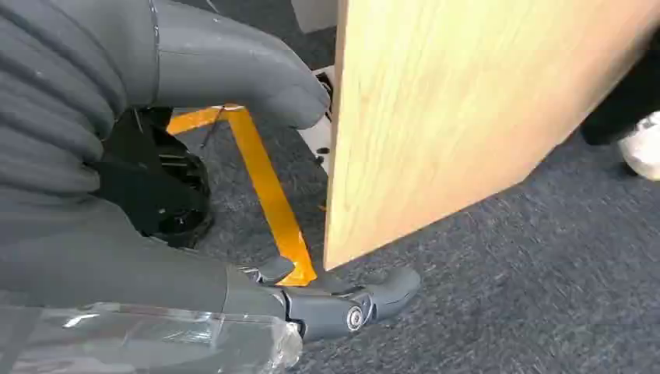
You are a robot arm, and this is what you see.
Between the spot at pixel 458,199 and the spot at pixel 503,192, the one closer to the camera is the spot at pixel 458,199.
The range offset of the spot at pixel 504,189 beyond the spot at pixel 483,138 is 354 mm.
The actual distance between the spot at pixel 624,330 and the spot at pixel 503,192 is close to 400 mm.
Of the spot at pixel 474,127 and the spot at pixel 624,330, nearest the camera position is the spot at pixel 474,127.
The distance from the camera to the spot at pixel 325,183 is 883 mm.
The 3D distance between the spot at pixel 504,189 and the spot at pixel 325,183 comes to 491 mm.
